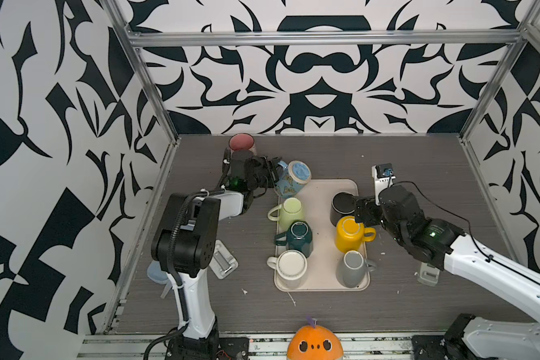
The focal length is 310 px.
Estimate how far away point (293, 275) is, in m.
0.801
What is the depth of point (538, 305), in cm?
44.2
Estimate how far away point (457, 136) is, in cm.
126.1
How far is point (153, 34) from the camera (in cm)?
96.9
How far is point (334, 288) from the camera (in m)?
0.858
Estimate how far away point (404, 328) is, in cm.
79.5
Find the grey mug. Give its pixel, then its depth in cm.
(351, 269), 79.1 cm
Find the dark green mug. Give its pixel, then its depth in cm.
(299, 236), 83.7 cm
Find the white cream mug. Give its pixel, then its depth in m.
(290, 266), 0.815 m
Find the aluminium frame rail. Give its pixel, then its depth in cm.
(136, 38), 93.9 cm
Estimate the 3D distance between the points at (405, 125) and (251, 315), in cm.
89.6
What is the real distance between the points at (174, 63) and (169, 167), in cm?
39.2
